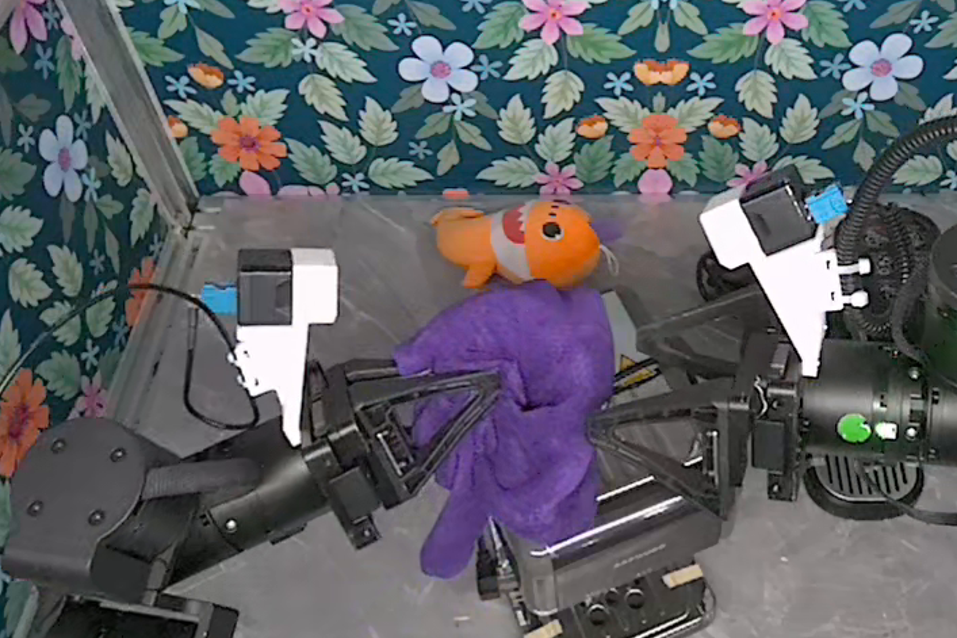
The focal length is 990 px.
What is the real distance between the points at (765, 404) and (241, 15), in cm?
83.3
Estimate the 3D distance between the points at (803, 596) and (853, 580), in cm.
5.2
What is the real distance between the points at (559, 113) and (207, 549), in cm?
77.0
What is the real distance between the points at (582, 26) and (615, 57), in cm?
5.1
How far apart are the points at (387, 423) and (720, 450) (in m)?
0.171
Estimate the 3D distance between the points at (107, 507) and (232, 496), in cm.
7.7
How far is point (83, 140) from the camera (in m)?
1.069
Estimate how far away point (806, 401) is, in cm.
52.5
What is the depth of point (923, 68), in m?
1.126
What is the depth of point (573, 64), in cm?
111.3
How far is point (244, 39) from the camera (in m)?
1.088
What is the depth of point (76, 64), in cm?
105.0
